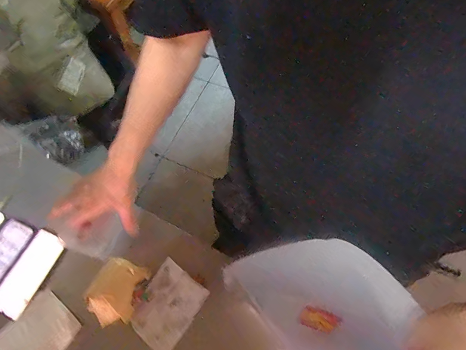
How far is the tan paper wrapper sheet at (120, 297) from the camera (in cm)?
55.9
